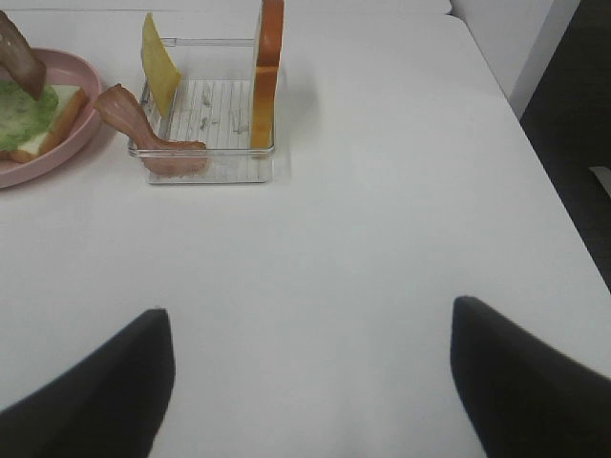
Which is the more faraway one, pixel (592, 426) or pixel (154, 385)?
Pixel (154, 385).
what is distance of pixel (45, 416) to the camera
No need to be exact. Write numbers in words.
Seventy-three millimetres.
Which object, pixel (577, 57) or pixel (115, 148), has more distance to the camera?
Pixel (577, 57).
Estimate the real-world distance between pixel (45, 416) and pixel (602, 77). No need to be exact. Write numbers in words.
Two thousand two hundred twenty-seven millimetres.
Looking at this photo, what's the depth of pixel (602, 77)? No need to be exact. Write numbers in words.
One thousand eight hundred seventy millimetres.
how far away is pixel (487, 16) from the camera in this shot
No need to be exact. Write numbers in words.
Six hundred eleven millimetres.
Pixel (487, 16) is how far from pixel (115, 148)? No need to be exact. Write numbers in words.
Four hundred seventy-seven millimetres.
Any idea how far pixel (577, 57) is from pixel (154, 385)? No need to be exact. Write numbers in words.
Two thousand two hundred sixty-six millimetres.
